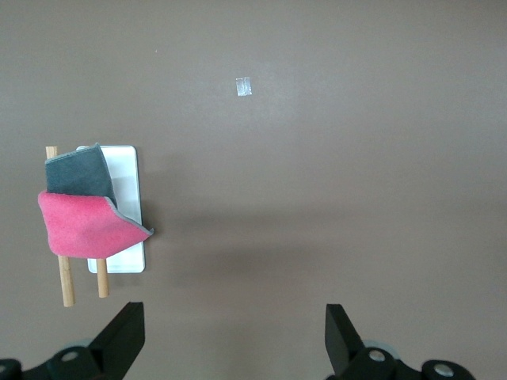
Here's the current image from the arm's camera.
Input: Quick sanity check: is the cloth at (82,221) closer than 20 cm to the end effector tips? Answer yes or no.
Output: No
